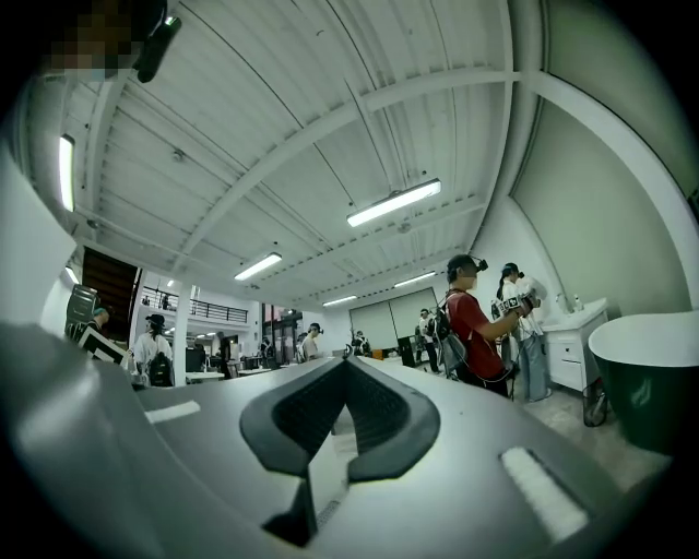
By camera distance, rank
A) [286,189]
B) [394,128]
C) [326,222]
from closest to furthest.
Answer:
[394,128] < [286,189] < [326,222]

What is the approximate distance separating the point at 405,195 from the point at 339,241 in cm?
146.7

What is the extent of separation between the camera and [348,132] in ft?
4.16

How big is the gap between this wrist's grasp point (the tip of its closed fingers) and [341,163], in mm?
1929

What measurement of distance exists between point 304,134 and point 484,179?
248.7cm

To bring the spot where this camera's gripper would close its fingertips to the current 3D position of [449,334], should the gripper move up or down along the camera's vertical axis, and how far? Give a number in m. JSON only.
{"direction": "down", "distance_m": 0.286}

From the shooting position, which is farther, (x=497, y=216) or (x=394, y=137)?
(x=497, y=216)

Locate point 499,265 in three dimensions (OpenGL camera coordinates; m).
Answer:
(2.829, 0.203, -2.434)

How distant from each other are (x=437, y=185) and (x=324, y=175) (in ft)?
4.13

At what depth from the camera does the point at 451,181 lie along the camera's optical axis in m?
1.92

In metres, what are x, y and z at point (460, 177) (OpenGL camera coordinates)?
(1.574, 1.385, -1.838)

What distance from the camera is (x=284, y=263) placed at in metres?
3.26

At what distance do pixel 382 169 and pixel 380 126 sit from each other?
511 mm

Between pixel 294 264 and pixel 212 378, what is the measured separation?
113.03 inches

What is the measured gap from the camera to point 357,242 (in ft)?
9.41

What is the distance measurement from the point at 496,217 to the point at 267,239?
12.654 feet

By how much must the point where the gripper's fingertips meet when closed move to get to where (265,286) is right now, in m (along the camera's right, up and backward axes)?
(-1.955, -0.185, -3.660)

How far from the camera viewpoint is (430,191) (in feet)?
5.41

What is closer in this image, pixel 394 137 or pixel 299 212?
pixel 394 137

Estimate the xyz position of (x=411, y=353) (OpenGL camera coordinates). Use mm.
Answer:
(2074, -2481, -4899)

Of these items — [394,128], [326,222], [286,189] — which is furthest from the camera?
[326,222]

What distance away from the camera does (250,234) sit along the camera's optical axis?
2.29 meters

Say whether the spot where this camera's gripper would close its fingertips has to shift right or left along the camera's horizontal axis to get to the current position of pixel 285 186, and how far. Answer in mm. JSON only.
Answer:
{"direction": "left", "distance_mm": 702}

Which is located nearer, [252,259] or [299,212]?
[299,212]

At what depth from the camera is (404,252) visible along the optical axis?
3.66 metres

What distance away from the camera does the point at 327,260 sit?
121.30 inches

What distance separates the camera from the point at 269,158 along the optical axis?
1260mm
